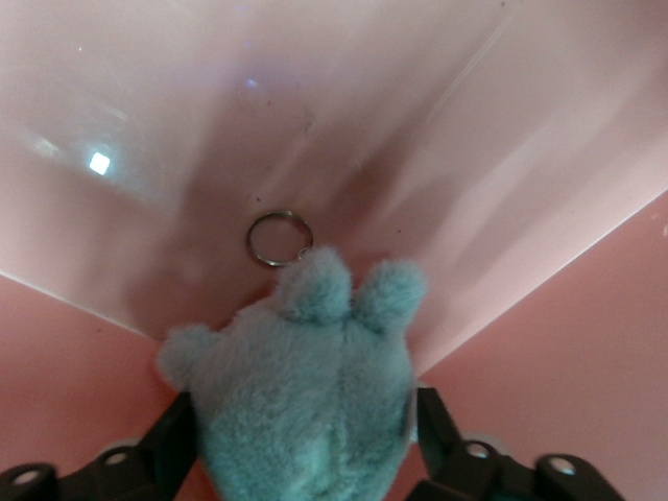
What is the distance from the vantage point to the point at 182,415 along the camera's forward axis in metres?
0.13

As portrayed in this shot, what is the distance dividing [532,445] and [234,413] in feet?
0.39

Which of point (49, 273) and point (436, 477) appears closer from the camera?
point (436, 477)

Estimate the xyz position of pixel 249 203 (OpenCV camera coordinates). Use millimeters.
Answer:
(-30, -17, 143)

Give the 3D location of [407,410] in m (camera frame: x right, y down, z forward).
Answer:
(0.024, 0.054, 0.138)

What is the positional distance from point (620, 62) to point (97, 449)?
0.22 meters

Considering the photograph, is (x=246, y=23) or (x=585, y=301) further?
(x=585, y=301)

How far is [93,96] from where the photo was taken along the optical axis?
11.6cm

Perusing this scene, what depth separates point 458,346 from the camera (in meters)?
0.20

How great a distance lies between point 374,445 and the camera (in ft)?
0.41

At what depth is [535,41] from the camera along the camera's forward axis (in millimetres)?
124

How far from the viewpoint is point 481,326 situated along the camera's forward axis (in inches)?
7.80

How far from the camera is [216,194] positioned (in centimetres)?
13.9

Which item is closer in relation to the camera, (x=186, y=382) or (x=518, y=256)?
(x=186, y=382)

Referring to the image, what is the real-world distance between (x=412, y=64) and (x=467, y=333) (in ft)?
0.43

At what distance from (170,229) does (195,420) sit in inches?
2.67

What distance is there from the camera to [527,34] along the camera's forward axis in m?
0.12
